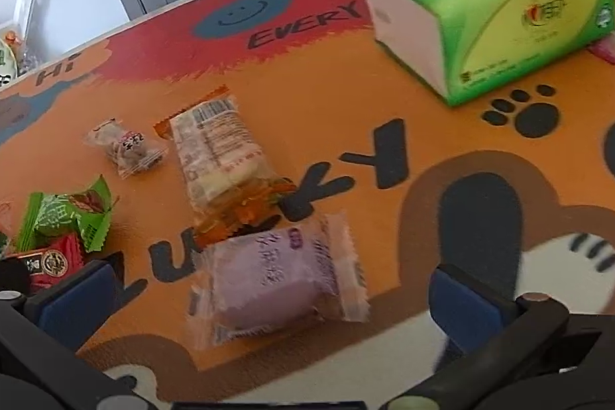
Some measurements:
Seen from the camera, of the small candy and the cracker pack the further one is the small candy.
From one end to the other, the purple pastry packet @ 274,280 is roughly 0.06 meters.
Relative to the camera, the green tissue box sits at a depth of 0.21 meters.
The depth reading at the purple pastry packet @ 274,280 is 0.16 meters.
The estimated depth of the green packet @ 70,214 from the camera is 0.23 meters.
